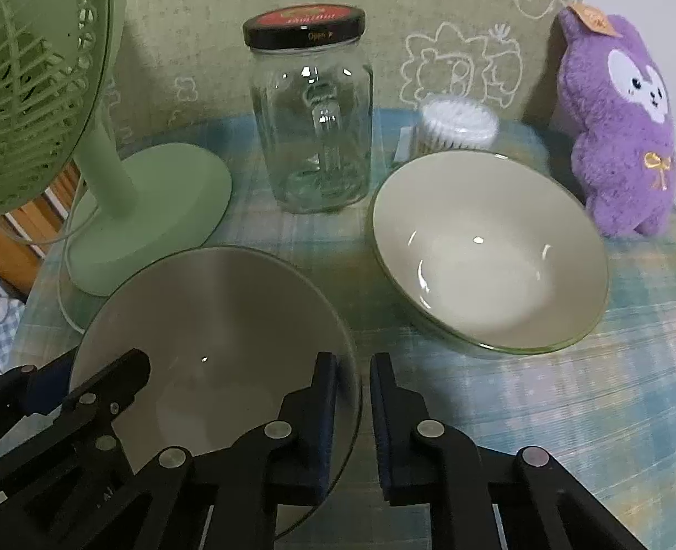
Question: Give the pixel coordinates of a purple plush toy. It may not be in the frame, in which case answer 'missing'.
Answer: column 624, row 132

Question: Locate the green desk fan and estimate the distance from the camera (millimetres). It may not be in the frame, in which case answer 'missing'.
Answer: column 150, row 209, 238 mm

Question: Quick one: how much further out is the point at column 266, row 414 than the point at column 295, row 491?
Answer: 89 mm

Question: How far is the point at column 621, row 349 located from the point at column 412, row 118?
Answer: 280 mm

